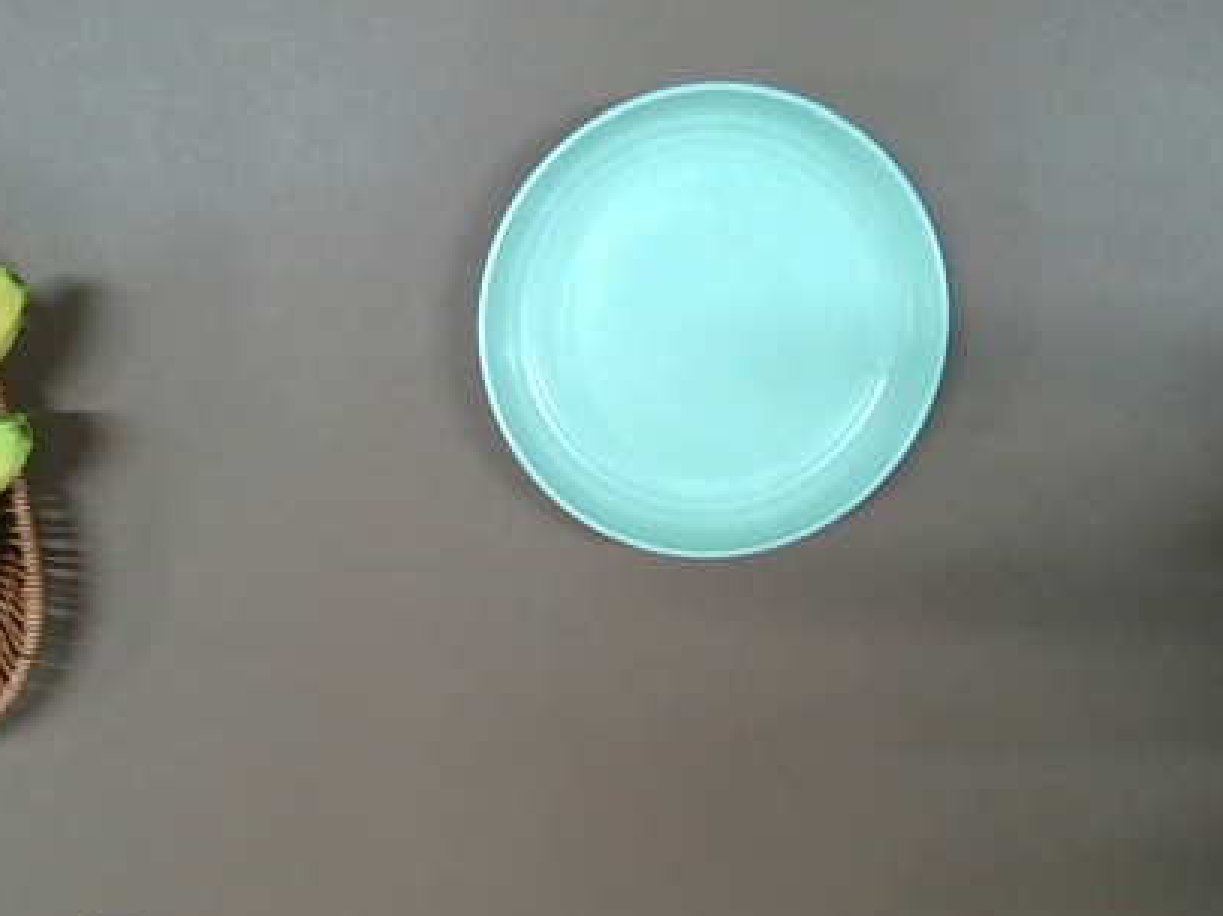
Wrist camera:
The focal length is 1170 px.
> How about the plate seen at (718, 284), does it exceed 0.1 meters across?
yes
